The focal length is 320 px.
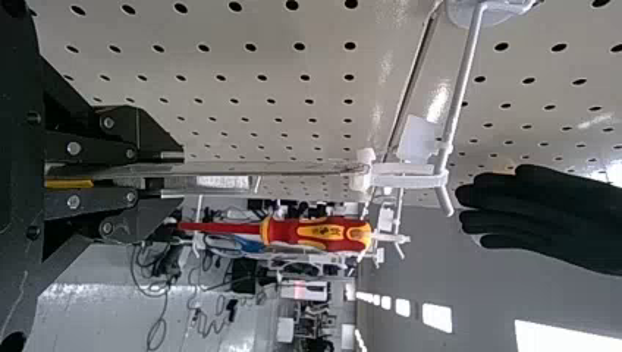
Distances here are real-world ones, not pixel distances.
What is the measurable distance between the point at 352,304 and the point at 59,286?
398.9cm

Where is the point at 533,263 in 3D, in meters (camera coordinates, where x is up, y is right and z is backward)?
(-0.665, 1.665, -2.360)

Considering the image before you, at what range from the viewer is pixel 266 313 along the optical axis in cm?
467.2

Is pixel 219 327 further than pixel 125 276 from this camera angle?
Yes

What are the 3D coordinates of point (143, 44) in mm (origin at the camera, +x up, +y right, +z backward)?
(79, -102, -190)

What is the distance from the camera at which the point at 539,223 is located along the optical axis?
268 mm

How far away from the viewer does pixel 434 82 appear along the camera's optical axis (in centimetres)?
20.6

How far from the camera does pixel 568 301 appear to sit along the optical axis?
83.52 inches

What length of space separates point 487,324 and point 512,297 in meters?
0.356

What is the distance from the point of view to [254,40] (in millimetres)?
181

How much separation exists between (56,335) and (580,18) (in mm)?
2196

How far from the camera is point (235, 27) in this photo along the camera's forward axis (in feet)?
0.564

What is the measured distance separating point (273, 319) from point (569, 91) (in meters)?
5.135

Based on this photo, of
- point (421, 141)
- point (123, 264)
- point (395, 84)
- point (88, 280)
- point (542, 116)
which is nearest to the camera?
point (421, 141)

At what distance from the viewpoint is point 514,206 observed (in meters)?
0.261

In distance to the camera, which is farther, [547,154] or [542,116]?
[547,154]

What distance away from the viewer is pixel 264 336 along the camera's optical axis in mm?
4582

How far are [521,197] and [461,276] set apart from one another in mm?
3076

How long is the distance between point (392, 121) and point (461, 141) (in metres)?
0.073

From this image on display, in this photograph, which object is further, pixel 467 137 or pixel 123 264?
pixel 123 264

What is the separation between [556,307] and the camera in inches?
85.74

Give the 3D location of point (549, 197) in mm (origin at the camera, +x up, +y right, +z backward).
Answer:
(-18, 189, -250)

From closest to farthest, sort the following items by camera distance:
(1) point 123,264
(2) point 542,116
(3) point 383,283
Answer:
(2) point 542,116 < (1) point 123,264 < (3) point 383,283
